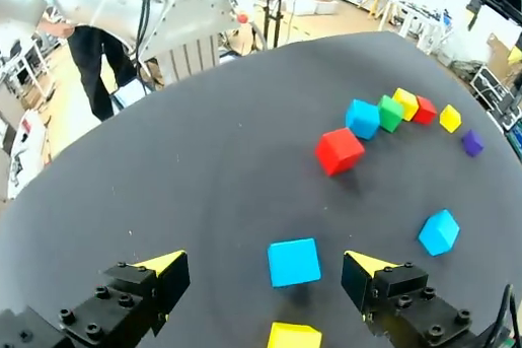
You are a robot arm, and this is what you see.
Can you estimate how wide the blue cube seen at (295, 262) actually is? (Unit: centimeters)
3.3 centimeters
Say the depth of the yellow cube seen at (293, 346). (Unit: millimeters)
104 millimeters
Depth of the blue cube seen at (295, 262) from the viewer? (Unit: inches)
5.2 inches
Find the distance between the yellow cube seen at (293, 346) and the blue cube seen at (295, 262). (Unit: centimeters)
5.8 centimeters
